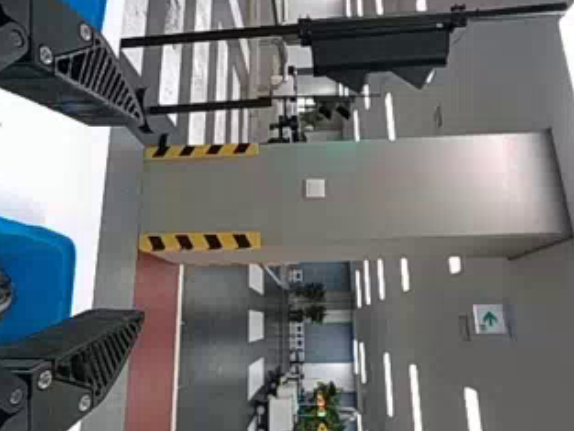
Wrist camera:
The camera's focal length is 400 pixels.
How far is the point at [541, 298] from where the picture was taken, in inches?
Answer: roughly 107.9 inches
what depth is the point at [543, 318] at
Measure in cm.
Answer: roughly 271.8 centimetres
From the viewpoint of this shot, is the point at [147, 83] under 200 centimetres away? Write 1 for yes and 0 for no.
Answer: 0
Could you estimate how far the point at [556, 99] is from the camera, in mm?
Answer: roughly 2516 millimetres
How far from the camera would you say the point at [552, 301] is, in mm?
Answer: roughly 2618 millimetres
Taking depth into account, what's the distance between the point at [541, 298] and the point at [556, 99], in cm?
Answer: roughly 131.8 centimetres
